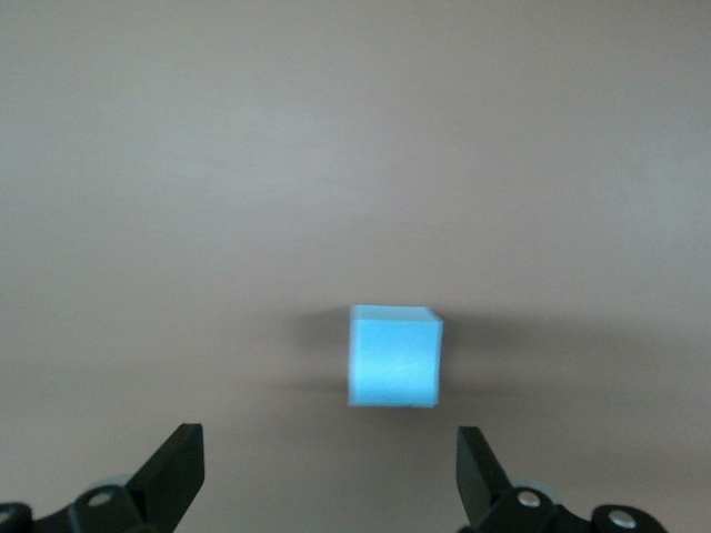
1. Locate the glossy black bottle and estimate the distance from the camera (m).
I don't see any glossy black bottle in this image.
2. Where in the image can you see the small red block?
This image doesn't seem to have a small red block in it.
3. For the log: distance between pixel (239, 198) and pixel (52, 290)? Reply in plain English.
Measured in 3D, the distance from pixel (239, 198) to pixel (52, 290) is 0.171m.
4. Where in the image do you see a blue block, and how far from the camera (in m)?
(394, 355), 0.285m
